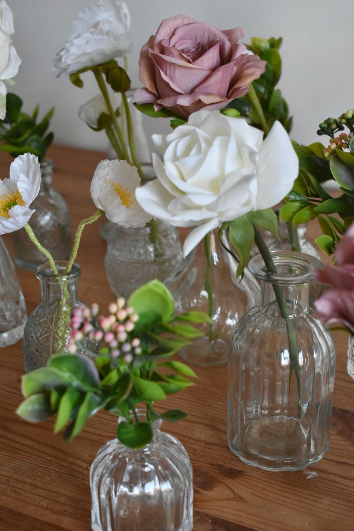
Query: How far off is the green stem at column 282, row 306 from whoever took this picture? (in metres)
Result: around 0.544 metres
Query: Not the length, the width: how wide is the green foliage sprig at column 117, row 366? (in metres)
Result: around 0.100 metres
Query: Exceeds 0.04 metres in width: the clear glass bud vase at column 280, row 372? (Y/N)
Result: Y
